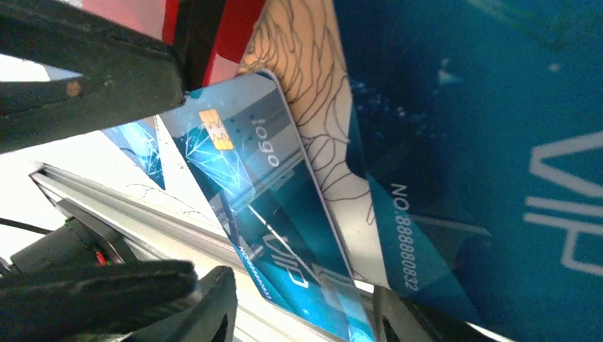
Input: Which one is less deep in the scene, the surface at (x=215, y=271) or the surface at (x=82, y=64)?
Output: the surface at (x=82, y=64)
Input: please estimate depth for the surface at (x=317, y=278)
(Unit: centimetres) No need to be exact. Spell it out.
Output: nine centimetres
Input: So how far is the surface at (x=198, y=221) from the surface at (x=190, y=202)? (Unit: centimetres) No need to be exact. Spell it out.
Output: one centimetre
